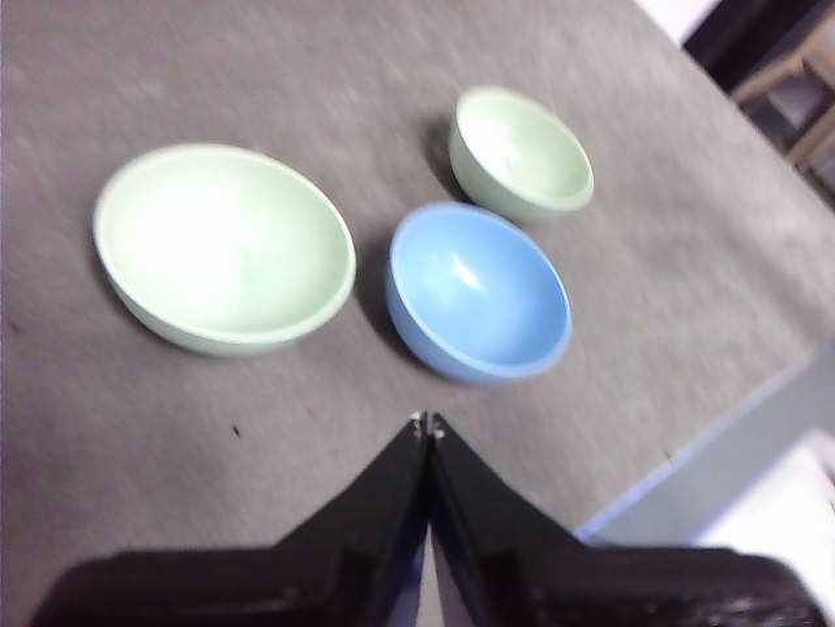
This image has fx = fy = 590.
how far ahead of the gripper tips is the blue bowl at [479, 307] along its axis
[a] 144 mm
[b] 306 mm
Answer: b
Distance of the green bowl at [227, 254] from the lens?
[a] 689 mm
[b] 1258 mm
[c] 377 mm
Answer: c
Estimate the left/right move needed to align the gripper with the blue bowl at [479, 307].
[a] left 39 mm
[b] right 39 mm
Answer: b
Sideways adjustment for the green bowl at [227, 254]?
[a] left 127 mm
[b] right 127 mm
Answer: a
